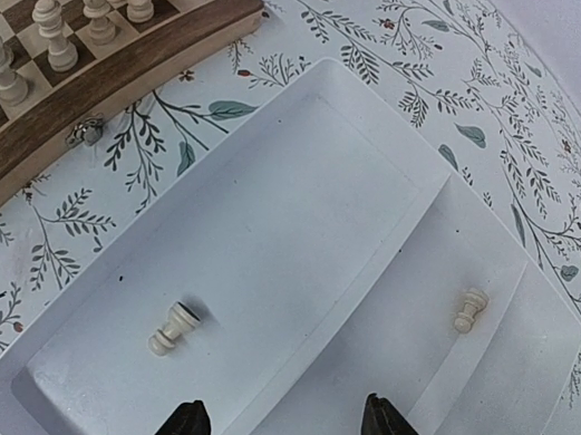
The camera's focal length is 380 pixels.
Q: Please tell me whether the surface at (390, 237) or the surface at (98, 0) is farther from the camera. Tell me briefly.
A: The surface at (390, 237), by depth.
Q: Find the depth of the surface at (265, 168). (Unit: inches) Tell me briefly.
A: About 8.6 inches from the camera.
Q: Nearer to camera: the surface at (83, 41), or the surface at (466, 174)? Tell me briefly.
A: That's the surface at (83, 41).
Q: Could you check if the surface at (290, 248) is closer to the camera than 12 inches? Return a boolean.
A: True
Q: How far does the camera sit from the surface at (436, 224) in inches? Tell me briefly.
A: 9.3 inches or so.
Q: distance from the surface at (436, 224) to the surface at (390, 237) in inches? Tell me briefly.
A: Estimated: 1.5 inches.
